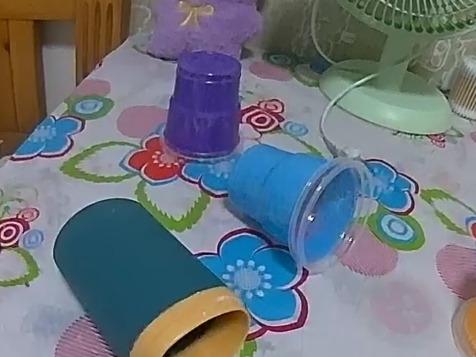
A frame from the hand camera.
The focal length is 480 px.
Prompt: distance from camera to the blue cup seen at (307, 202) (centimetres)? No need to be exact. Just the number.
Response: 29

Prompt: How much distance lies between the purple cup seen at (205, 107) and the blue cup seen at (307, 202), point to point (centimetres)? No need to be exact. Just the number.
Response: 14

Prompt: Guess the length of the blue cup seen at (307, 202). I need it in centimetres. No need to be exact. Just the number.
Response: 9

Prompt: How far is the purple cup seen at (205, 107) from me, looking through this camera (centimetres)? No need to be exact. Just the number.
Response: 37

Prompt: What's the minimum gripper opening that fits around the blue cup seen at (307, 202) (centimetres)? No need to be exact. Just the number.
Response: 6

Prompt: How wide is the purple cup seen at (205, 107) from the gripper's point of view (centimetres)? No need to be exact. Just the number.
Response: 6

